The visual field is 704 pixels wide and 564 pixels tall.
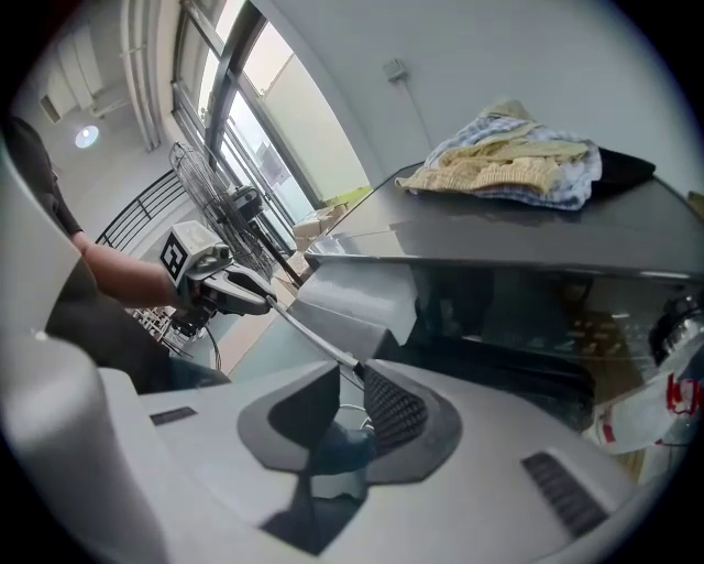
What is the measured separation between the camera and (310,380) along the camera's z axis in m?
0.078

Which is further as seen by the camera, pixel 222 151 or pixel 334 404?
pixel 222 151

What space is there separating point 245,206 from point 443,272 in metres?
0.839

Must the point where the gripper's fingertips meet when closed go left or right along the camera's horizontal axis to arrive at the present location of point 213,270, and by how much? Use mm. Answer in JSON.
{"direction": "left", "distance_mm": 204}

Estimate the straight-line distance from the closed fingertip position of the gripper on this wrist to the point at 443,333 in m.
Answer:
0.119

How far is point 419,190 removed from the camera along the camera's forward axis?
0.762ft

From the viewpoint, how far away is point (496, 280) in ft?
0.305

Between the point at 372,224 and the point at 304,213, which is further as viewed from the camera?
the point at 304,213

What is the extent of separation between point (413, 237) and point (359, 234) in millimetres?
91

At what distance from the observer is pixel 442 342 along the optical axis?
16.9cm

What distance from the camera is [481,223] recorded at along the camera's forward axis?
0.118m

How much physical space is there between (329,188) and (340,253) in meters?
1.587

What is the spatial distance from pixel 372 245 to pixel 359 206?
206mm

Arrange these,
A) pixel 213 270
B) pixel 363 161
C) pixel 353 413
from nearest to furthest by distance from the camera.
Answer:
1. pixel 213 270
2. pixel 353 413
3. pixel 363 161

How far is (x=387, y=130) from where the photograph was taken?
0.606 meters

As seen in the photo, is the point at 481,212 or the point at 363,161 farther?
the point at 363,161

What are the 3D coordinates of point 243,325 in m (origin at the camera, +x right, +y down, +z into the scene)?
(-1.586, 0.672, 2.141)

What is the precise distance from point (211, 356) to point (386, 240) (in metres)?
3.097

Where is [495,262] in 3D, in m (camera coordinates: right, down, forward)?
(0.094, -0.011, 0.088)

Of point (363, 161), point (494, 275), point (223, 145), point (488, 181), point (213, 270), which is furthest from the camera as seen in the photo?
point (223, 145)

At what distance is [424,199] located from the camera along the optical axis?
0.208 meters

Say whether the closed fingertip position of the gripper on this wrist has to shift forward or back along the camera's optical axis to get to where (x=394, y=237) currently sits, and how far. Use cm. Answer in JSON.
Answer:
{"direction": "forward", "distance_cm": 6.5}

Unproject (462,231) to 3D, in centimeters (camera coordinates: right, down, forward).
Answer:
(9.4, -4.1, 12.3)

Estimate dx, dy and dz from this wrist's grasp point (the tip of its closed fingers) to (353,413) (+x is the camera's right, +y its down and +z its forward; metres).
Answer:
(0.016, 0.609, 0.584)

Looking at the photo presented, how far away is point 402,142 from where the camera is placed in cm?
61.9

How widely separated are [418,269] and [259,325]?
7.382ft

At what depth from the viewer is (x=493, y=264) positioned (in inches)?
3.52
